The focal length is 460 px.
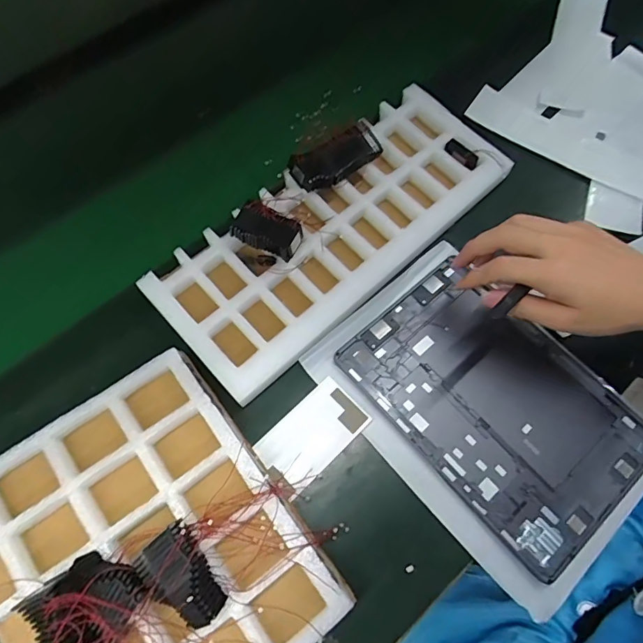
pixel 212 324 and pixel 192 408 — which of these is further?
pixel 212 324

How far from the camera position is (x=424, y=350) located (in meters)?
0.43

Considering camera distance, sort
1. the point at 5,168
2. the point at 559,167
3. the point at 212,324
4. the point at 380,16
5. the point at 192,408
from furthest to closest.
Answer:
the point at 380,16
the point at 5,168
the point at 559,167
the point at 212,324
the point at 192,408

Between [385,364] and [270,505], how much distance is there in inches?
6.27

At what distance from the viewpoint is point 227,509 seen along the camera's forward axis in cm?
34.5

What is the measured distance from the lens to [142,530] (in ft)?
1.16

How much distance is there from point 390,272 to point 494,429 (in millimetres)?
175

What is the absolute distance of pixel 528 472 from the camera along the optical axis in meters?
0.38

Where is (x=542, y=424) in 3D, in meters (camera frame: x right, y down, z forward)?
(0.198, 0.092, 0.401)

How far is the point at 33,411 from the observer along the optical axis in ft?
1.37

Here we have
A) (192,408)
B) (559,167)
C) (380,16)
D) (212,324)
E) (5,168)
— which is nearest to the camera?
(192,408)

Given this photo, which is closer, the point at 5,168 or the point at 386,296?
the point at 386,296

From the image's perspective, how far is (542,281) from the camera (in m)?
0.34

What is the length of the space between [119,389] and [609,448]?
42.4 centimetres

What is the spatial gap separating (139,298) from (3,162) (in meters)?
0.36

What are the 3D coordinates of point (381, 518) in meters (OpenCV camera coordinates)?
(0.050, 0.164, 0.375)

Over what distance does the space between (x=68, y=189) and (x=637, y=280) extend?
0.67 meters

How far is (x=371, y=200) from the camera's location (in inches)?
18.89

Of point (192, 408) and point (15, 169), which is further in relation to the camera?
point (15, 169)

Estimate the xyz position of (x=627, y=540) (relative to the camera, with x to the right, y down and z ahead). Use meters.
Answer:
(0.293, 0.210, 0.423)

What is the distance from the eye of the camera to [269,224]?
43.4cm

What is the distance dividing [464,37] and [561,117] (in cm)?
28.6

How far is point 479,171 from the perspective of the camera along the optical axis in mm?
481
